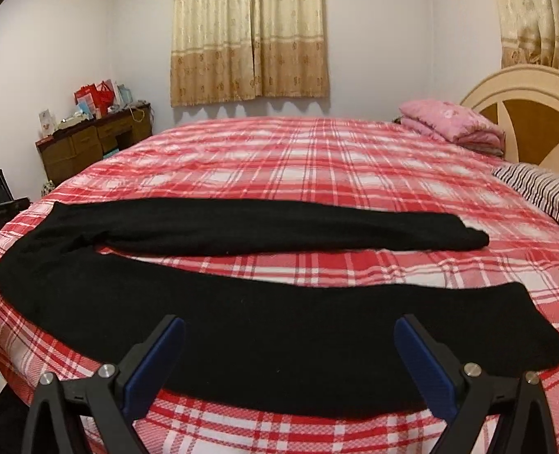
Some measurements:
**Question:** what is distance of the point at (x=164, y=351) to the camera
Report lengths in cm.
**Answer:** Roughly 8.5 centimetres.

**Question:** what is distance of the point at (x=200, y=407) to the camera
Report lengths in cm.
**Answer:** Roughly 15.1 centimetres.

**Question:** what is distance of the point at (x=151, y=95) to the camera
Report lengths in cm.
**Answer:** Roughly 218.0 centimetres.

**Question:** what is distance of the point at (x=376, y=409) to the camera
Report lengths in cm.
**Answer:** Roughly 12.7 centimetres.

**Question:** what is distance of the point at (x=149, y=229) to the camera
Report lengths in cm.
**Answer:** Roughly 32.4 centimetres.

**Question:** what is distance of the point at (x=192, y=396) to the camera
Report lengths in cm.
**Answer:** Roughly 15.6 centimetres.

